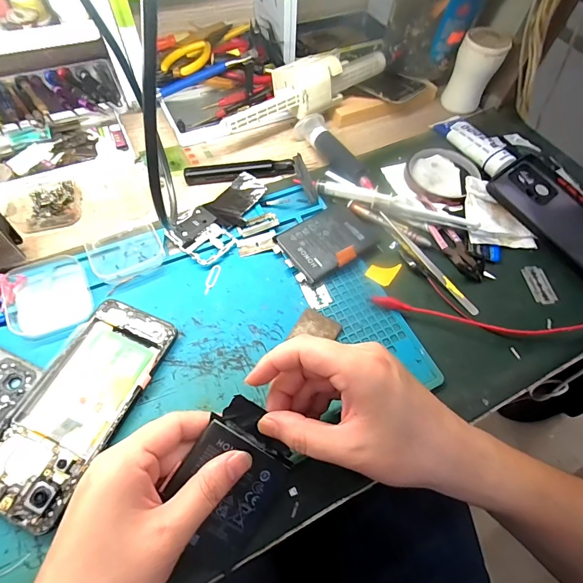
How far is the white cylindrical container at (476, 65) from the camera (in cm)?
46.5
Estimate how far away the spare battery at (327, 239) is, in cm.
35.5
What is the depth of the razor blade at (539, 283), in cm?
35.3
